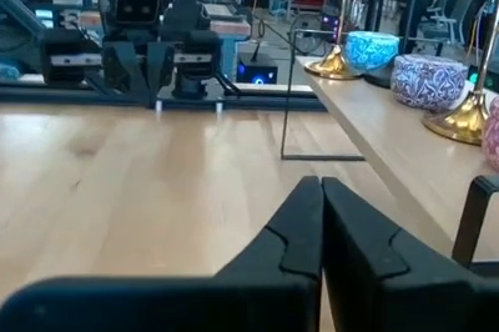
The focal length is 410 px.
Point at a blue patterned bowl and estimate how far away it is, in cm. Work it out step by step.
Position in the image: (371, 46)
Endpoints: (344, 51), (397, 51)
Size in pixels = 397 - 344 = 53 px
True size ≈ 6.0 cm
Distance from the camera = focal length * true size / size in pixels = 410 * 6.0 / 53 = 46.4 cm
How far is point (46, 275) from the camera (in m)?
0.33
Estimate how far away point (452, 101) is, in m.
0.34
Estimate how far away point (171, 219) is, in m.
0.41
